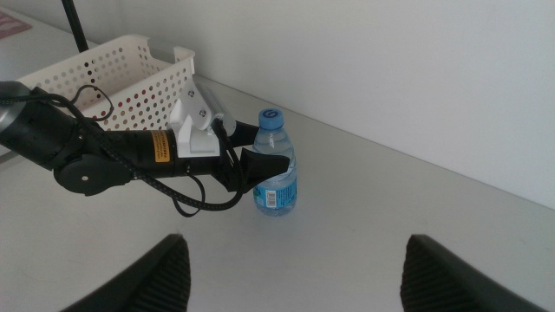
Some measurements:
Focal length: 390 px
Depth of the spot at pixel (x=65, y=281) from the viewer? about 0.51 meters
Which is the more distant of the dustbin near (x=114, y=74) and the bottle near (x=276, y=192)? the dustbin
If you stretched a string from the dustbin near (x=114, y=74) straight to the spot at pixel (x=55, y=220), how long would it be? about 0.30 meters
So how far away from us is the spot at pixel (x=83, y=170) in this picture? about 0.39 meters
Do you think the spot at pixel (x=55, y=220) or the spot at pixel (x=336, y=297) is closer to the camera? the spot at pixel (x=336, y=297)
Give the depth of the spot at pixel (x=390, y=245) relative to the camera. about 0.53 meters
How far into the scene is the spot at pixel (x=426, y=276), counting from the camera? about 0.10 meters
